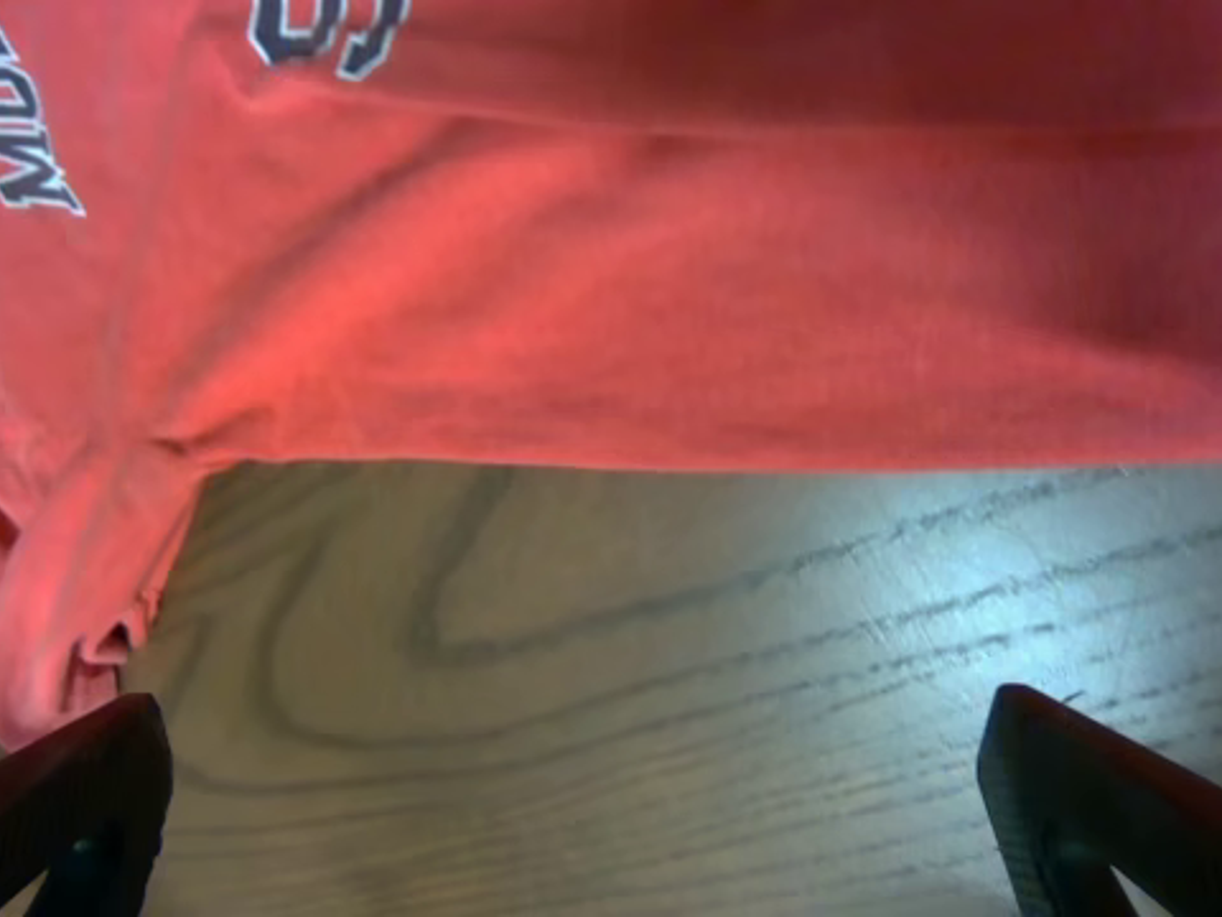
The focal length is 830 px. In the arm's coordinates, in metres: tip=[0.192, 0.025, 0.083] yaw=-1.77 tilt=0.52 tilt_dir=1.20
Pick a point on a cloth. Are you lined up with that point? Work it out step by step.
Cloth: pixel (607, 233)
Going straight down, the gripper lands at: (797, 487)
Gap right in the image ≈ -0.046 m
Gap up in the image ≈ 0.050 m
Image right, in the arm's axes = (cos(yaw), sin(yaw)) = (cos(-1.77), sin(-1.77)) = (-0.198, -0.980)
Image up, in the arm's axes = (-sin(yaw), cos(yaw)) = (0.980, -0.198)
Move = gap right * image right + gap up * image up = -0.046 * (-0.198, -0.980) + 0.050 * (0.980, -0.198) = (0.058, 0.035) m
Goal = tip + move = (0.192, 0.025) + (0.058, 0.035) = (0.250, 0.060) m
Length of the move = sqrt(0.058^2 + 0.035^2) = 0.068 m
Lined up (within 0.02 m)? 0.068 >= 0.02, so no
